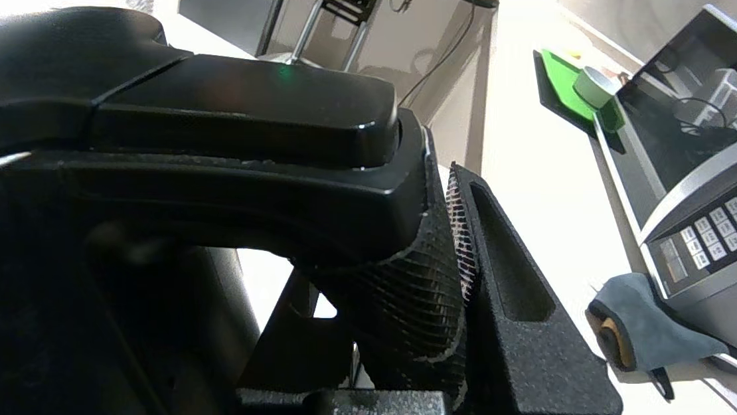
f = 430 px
### Depth reading at the point at (585, 305), in inches? Answer in JSON.
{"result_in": 20.0}

### What's the camera depth reading for the point at (595, 203), in inches? Answer in JSON.
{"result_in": 26.6}

### What's the range from the camera to the point at (656, 413), in inches? Answer in JSON.
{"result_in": 17.5}

